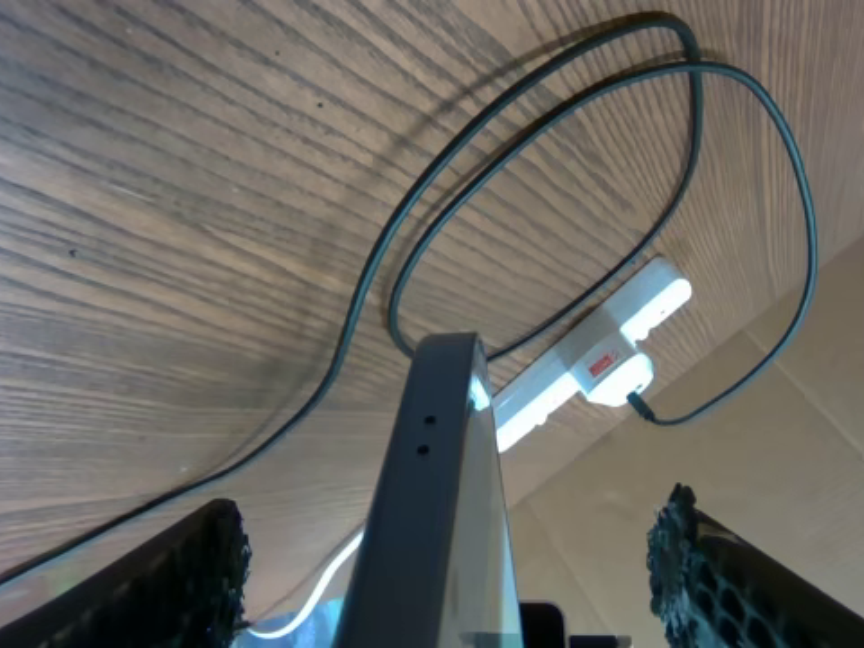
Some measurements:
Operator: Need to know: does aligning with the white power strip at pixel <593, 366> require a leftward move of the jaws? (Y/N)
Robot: N.
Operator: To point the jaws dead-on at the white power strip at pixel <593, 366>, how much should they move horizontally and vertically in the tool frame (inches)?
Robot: right 3.7; down 5.3
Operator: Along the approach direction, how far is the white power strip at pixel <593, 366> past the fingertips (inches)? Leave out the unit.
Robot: 11.3
